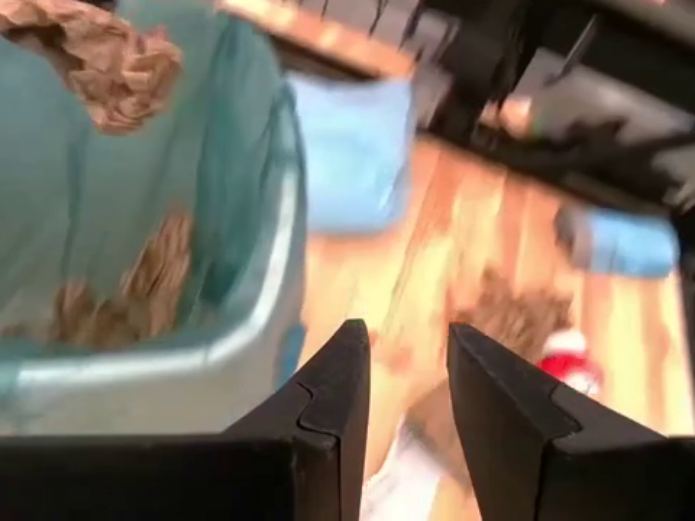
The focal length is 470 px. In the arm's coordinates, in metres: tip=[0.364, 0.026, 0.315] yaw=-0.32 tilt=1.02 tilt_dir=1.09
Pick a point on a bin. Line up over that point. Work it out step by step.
Bin: pixel (41, 196)
Where the gripper would land: below the picture
Gap right in the picture ≈ -0.183 m
Gap up in the picture ≈ 0.160 m
Picture right, in the arm's axes = (cos(yaw), sin(yaw)) = (cos(-0.32), sin(-0.32)) = (0.949, -0.315)
Picture up, in the arm's axes = (-sin(yaw), cos(yaw)) = (0.315, 0.949)
Move = gap right × picture right + gap up × picture up = -0.183 × (0.949, -0.315) + 0.160 × (0.315, 0.949) = (-0.123, 0.209) m
Target = tip + move = (0.364, 0.026) + (-0.123, 0.209) = (0.241, 0.235) m
Length of the move = √((-0.123)² + 0.209²) = 0.243 m
Lined up before the move (within 0.02 m)? 0.243 ≥ 0.02, so no
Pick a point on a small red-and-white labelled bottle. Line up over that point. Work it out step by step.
Small red-and-white labelled bottle: pixel (565, 362)
Where the gripper would land: below the picture
Gap right in the picture ≈ 0.243 m
Gap up in the picture ≈ 0.143 m
Picture right, in the arm's axes = (cos(yaw), sin(yaw)) = (cos(-0.32), sin(-0.32)) = (0.949, -0.315)
Picture up, in the arm's axes = (-sin(yaw), cos(yaw)) = (0.315, 0.949)
Move = gap right × picture right + gap up × picture up = 0.243 × (0.949, -0.315) + 0.143 × (0.315, 0.949) = (0.276, 0.059) m
Target = tip + move = (0.364, 0.026) + (0.276, 0.059) = (0.640, 0.085) m
Length of the move = √(0.276² + 0.059²) = 0.282 m
Lined up before the move (within 0.02 m)? 0.282 ≥ 0.02, so no
